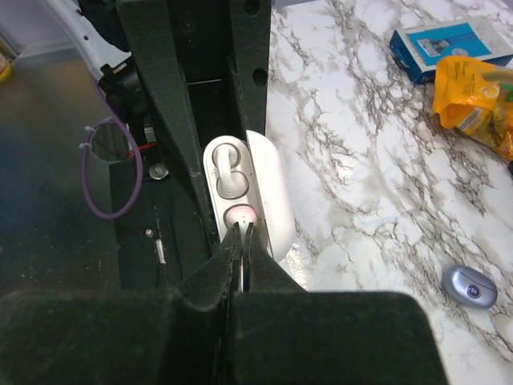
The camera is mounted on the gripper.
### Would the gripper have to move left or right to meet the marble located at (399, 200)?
Right, I think.

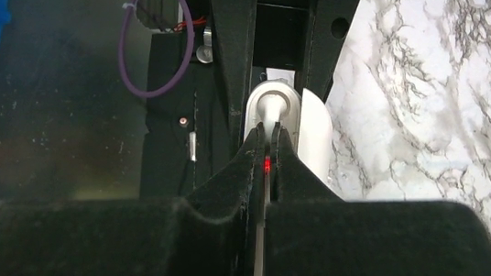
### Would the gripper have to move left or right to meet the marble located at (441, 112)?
Right, I think.

